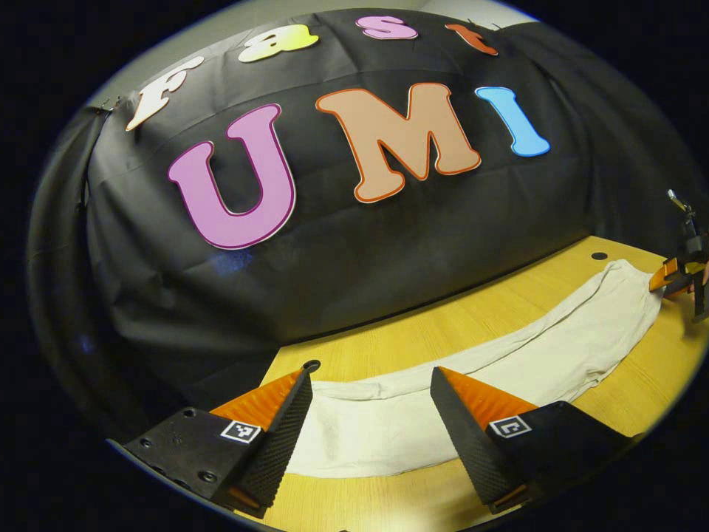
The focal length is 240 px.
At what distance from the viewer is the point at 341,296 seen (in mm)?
551

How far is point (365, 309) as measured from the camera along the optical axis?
570 millimetres

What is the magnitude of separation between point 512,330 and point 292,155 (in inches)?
22.82

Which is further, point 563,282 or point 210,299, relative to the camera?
point 210,299

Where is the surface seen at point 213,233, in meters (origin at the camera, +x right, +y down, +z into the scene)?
(-0.319, -0.085, 0.459)

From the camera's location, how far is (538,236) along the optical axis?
51.3 centimetres

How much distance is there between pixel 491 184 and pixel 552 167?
266 mm

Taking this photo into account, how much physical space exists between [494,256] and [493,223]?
97mm

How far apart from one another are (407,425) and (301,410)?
23.5 cm

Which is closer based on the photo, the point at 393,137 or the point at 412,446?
the point at 412,446

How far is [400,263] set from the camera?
0.528 meters

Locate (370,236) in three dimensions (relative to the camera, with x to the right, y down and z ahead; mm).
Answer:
(33, -71, 500)

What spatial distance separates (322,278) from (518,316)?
435 mm

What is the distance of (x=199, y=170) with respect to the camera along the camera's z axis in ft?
1.333

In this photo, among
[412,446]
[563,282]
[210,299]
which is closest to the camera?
[412,446]

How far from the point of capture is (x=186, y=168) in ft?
1.310

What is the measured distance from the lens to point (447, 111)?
0.413 m

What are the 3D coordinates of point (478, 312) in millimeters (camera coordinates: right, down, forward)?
(274, 116, 464)

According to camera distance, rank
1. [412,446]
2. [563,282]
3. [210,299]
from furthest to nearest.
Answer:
[210,299] → [563,282] → [412,446]

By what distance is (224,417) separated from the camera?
0.242 feet

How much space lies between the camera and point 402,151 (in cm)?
44.0

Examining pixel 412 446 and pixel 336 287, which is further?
pixel 336 287

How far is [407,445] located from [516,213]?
616 millimetres
